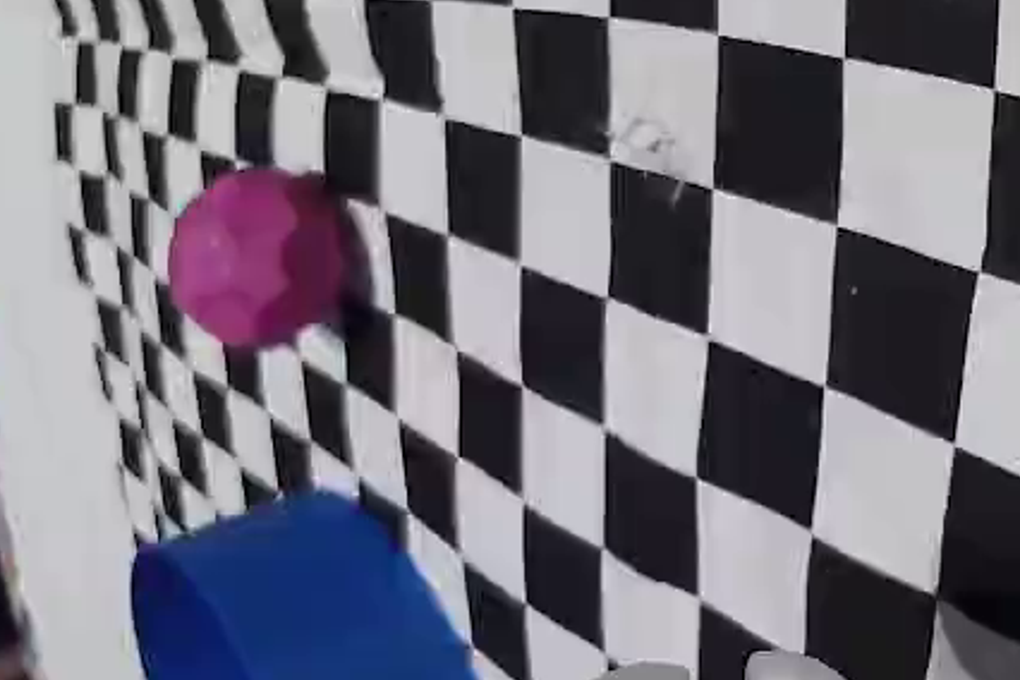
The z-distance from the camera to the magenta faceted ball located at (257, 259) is 215 mm.
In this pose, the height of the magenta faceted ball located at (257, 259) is 30 mm.
